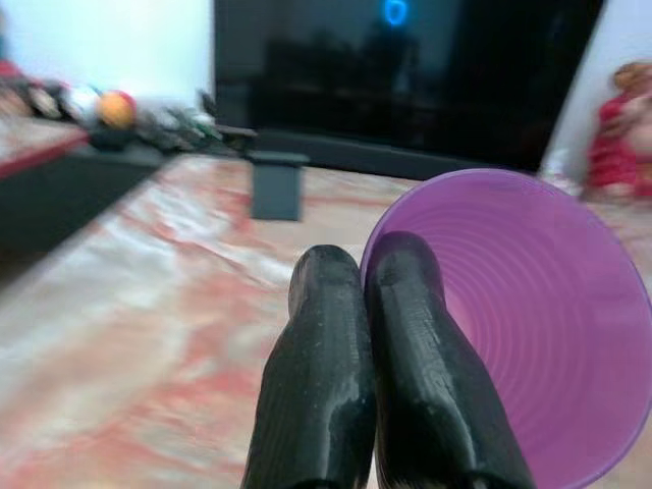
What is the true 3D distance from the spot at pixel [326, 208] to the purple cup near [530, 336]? 46.0 centimeters
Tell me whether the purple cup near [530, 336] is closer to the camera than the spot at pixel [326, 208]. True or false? true
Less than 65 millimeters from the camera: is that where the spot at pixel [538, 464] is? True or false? false
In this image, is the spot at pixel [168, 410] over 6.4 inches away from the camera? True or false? true
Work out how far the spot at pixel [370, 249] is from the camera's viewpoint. 9.6 centimeters
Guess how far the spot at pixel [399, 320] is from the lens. 6.8 centimeters
